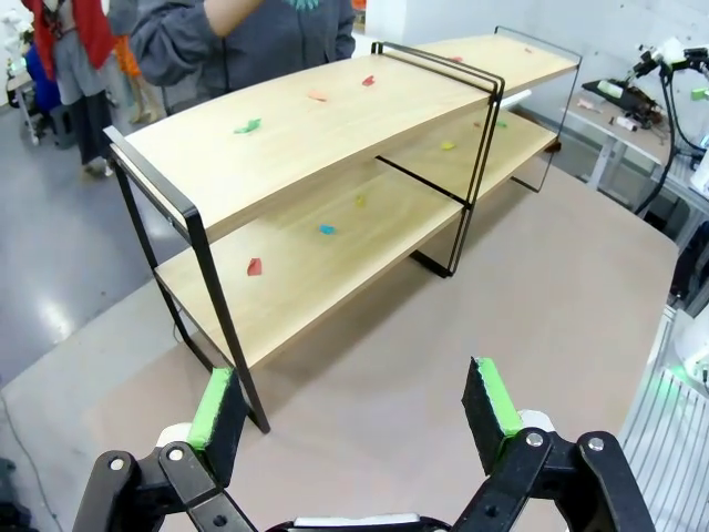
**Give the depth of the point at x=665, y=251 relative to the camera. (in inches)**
about 31.1 inches

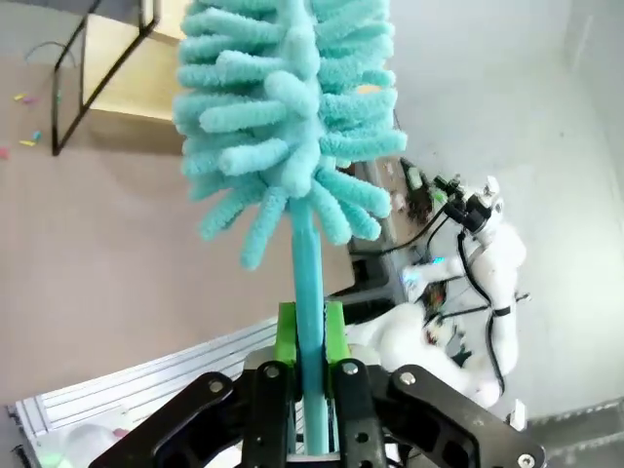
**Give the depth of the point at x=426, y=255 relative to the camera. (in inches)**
about 101.6 inches

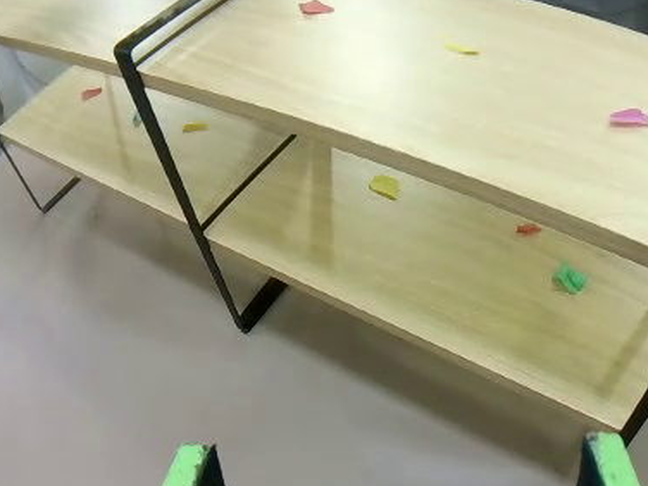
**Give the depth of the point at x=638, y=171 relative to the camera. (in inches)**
about 12.0 inches

